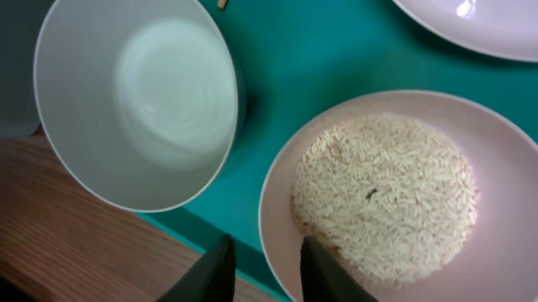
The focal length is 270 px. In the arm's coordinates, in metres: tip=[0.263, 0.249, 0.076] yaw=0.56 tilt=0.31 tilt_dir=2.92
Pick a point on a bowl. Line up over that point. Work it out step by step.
Bowl: at (490, 273)
Where the gripper would land: (287, 197)
Error right in the picture ≈ 0.093 m
Error up in the picture ≈ -0.025 m
Picture right, in the arm's axes = (cos(yaw), sin(yaw)) = (cos(0.56), sin(0.56)) = (0.847, 0.531)
Picture up, in the arm's axes = (-sin(yaw), cos(yaw)) = (-0.531, 0.847)
Move = error right * picture right + error up * picture up = 0.093 * (0.847, 0.531) + (-0.025) * (-0.531, 0.847) = (0.092, 0.028) m
Target = tip + move = (0.263, 0.249) + (0.092, 0.028) = (0.355, 0.277) m
Distance to move = sqrt(0.092^2 + 0.028^2) = 0.096 m
Lined up already (within 0.02 m)? 0.096 >= 0.02, so no
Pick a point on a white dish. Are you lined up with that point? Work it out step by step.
White dish: at (490, 26)
Where the gripper would land: (287, 197)
Error right in the picture ≈ 0.088 m
Error up in the picture ≈ 0.083 m
Picture right, in the arm's axes = (cos(yaw), sin(yaw)) = (cos(0.56), sin(0.56)) = (0.847, 0.531)
Picture up, in the arm's axes = (-sin(yaw), cos(yaw)) = (-0.531, 0.847)
Move = error right * picture right + error up * picture up = 0.088 * (0.847, 0.531) + 0.083 * (-0.531, 0.847) = (0.030, 0.117) m
Target = tip + move = (0.263, 0.249) + (0.030, 0.117) = (0.293, 0.366) m
Distance to move = sqrt(0.030^2 + 0.117^2) = 0.121 m
Lined up (within 0.02 m)? 0.121 >= 0.02, so no
